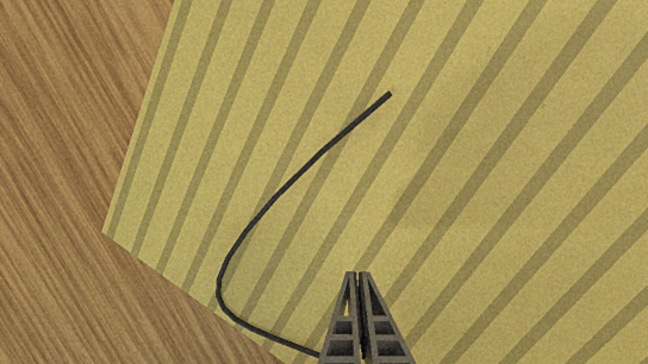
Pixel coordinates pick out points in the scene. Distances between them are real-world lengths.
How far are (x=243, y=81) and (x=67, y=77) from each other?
12.5 cm

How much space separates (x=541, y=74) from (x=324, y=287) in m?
0.144

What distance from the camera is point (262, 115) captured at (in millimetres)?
146

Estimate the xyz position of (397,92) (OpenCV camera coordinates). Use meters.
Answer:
(0.035, -0.042, 0.125)

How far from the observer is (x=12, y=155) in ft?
0.684

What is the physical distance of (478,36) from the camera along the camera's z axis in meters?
0.112

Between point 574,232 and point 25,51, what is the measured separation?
32.9cm

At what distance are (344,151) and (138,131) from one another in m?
0.127

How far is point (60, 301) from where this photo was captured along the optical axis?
221 millimetres

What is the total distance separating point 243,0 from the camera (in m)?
0.140

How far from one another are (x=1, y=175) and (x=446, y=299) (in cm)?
31.6

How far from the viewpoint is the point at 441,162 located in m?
0.124

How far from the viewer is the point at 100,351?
0.713ft

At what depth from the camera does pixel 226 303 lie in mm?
173

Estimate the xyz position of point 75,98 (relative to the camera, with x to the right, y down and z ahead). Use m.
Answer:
(-0.156, -0.053, 0.183)

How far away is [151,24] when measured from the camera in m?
0.159

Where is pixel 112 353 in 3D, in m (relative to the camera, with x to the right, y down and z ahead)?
(-0.158, 0.131, 0.214)
